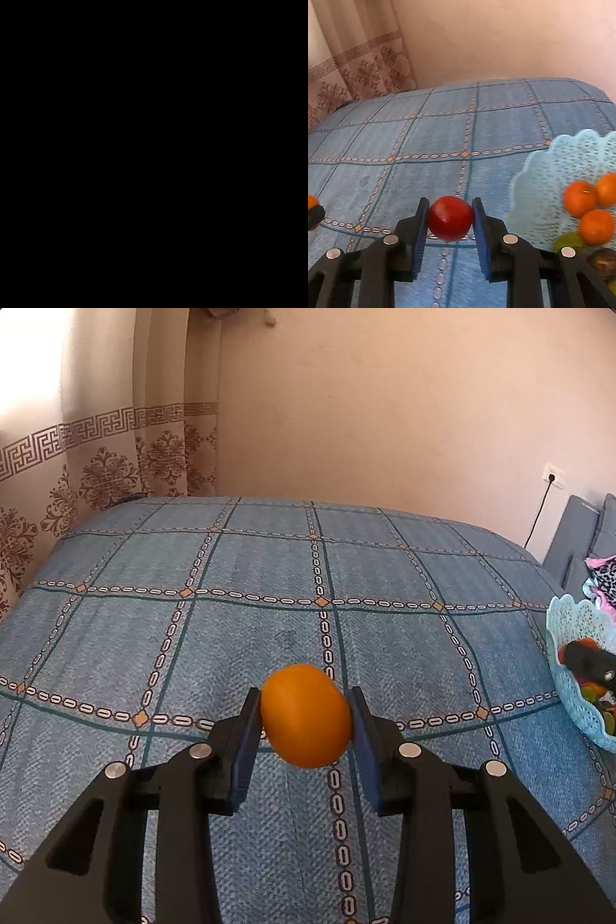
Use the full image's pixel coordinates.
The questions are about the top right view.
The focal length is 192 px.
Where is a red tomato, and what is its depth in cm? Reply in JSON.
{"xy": [450, 218], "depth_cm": 10.6}
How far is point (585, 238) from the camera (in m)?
0.123
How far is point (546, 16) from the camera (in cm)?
71.6
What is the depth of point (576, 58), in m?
0.815
